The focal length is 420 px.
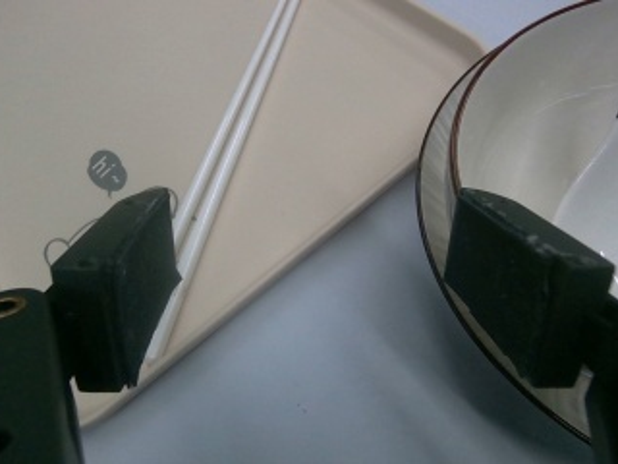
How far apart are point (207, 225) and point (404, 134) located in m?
0.10

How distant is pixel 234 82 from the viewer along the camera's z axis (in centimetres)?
23.1

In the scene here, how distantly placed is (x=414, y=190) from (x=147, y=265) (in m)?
0.13

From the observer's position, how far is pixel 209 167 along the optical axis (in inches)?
8.20

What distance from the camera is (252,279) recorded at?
0.585 feet

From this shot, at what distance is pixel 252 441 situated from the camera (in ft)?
0.51

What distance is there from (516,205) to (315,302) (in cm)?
10.0

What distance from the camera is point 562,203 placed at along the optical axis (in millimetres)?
139

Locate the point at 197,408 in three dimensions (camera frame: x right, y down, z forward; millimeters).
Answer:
(-44, 70, 164)

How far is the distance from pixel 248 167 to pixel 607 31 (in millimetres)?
144

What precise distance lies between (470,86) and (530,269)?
0.07 m

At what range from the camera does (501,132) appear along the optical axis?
0.14m

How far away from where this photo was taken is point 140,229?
0.273 ft

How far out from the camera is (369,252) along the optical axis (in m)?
0.18

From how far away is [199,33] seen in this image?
0.25 m

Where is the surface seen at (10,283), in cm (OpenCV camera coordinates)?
(-15.0, 2.6, 20.2)

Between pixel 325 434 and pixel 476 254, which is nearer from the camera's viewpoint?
pixel 476 254

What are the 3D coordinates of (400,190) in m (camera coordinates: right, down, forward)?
(0.041, -0.019, 0.191)

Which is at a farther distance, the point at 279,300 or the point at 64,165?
the point at 64,165

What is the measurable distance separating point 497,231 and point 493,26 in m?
0.18

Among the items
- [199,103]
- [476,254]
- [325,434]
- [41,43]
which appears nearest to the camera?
[476,254]

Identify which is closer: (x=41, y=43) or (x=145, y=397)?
(x=145, y=397)

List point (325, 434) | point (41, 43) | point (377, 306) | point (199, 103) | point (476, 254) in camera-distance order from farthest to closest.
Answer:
point (41, 43)
point (199, 103)
point (377, 306)
point (325, 434)
point (476, 254)
